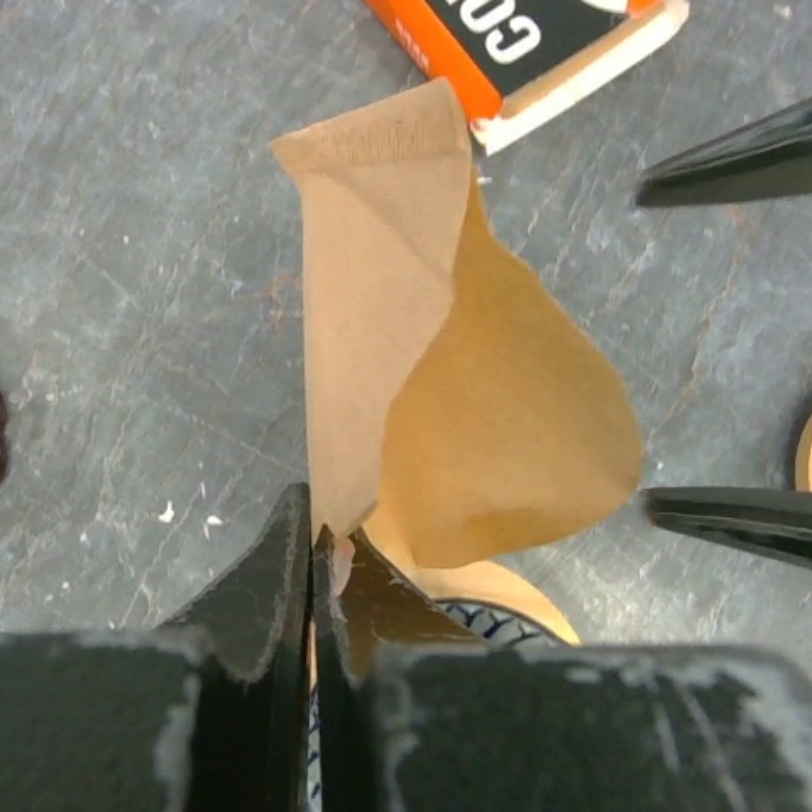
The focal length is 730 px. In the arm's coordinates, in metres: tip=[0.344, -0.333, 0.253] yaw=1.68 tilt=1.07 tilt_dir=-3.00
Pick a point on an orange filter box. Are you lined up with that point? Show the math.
Orange filter box: pixel (528, 54)
Spot straight below the gripper: (340, 530)
Offset right in the image ≈ 0.095 m
Offset up in the image ≈ 0.228 m
Image right, in the arm's axes = (cos(yaw), sin(yaw)) = (cos(1.68), sin(1.68)) = (-0.109, 0.994)
Image up, in the arm's axes = (-sin(yaw), cos(yaw)) = (-0.994, -0.109)
Move = offset right * image right + offset up * image up = 0.095 * (-0.109, 0.994) + 0.228 * (-0.994, -0.109) = (-0.237, 0.070) m
Goal = tip + move = (0.344, -0.333) + (-0.237, 0.070) = (0.107, -0.263) m
Distance to move = sqrt((-0.237)^2 + 0.070^2) = 0.247 m
Lined up (within 0.02 m)? 0.247 >= 0.02, so no
